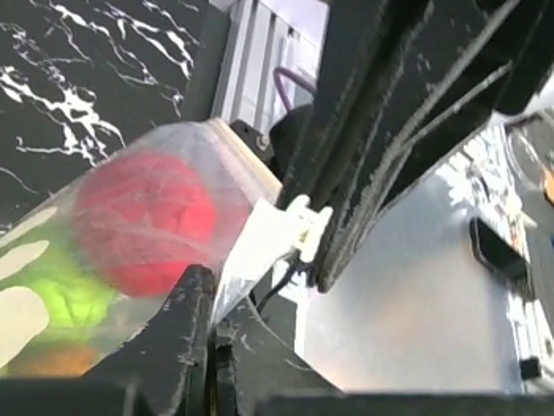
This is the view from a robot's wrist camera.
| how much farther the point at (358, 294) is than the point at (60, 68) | 14.8cm |
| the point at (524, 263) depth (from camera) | 92.7cm |
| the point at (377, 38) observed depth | 14.4cm |
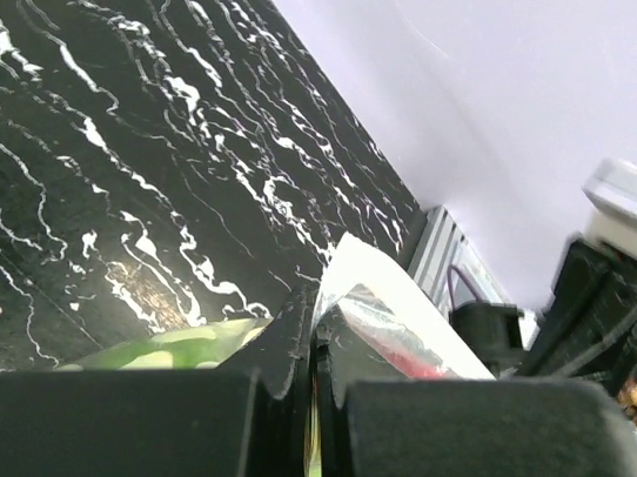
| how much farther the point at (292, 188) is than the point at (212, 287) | 12.4cm |
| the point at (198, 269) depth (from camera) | 43.4cm |
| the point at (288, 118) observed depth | 60.4cm |
